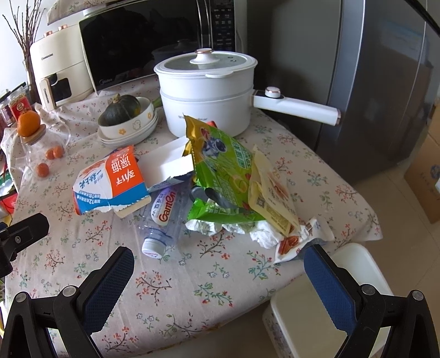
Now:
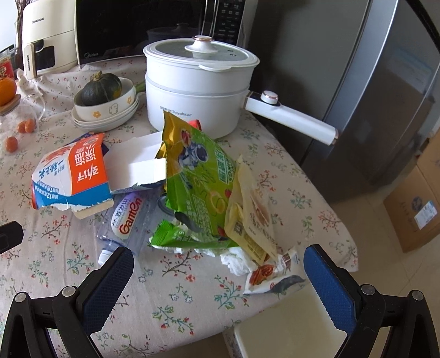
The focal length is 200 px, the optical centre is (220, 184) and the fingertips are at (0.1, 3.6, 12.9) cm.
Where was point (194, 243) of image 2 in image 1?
[224, 215]
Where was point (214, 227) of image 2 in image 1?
[239, 201]
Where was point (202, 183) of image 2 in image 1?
[224, 169]
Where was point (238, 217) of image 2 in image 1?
[259, 192]
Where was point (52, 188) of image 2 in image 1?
[93, 194]
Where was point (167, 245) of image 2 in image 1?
[202, 219]
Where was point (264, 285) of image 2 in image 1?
[291, 252]
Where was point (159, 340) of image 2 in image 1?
[201, 315]
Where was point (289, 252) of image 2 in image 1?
[310, 221]
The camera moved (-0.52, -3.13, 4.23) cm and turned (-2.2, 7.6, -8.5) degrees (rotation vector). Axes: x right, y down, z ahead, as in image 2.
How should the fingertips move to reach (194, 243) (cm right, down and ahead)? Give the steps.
In image 1: (224, 215)
Lens distortion: small
Corrected for the turn = (224, 215) rotated by (2.2, -7.6, 8.5) degrees = (193, 206)
Shift in y = 206 - 243 = -37 px
Pixels from centre = 206 - 184 = 22 px
Depth = (focal length × move down - pixels from centre × move ahead) / shift = (200 × (-3.13) - 22 × 4.23) / (-37) = (-626 - 93.06) / (-37) = -719.06 / (-37) = 19.4 cm
Right of the camera ≈ -2.6 cm
Down from the camera ≈ 5.9 cm
Offset = (right, down, depth) - fingertips = (-2.6, 5.9, 19.4) - (0.1, 3.6, 12.9) = (-2.7, 2.3, 6.5) cm
Between the fingers? no
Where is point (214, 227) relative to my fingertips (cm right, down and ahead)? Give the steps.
In image 1: (239, 201)
Lens distortion: small
Corrected for the turn = (239, 201) rotated by (2.2, -7.6, 8.5) degrees = (210, 194)
Shift in y = 194 - 227 = -33 px
Pixels from centre = 194 - 184 = 10 px
Depth = (focal length × move down - pixels from centre × move ahead) / shift = (200 × (-3.13) - 10 × 4.23) / (-33) = (-626 - 42.3) / (-33) = -668.3 / (-33) = 20.3 cm
Right of the camera = (x - centre x) × depth / focal length = (214 - 220) × 20.3 / 200 = -0.6 cm
Down from the camera = (y - centre y) × depth / focal length = (227 - 184) × 20.3 / 200 = 4.4 cm
Offset = (right, down, depth) - fingertips = (-0.6, 4.4, 20.3) - (0.1, 3.6, 12.9) = (-0.7, 0.8, 7.4) cm
Between the fingers? no
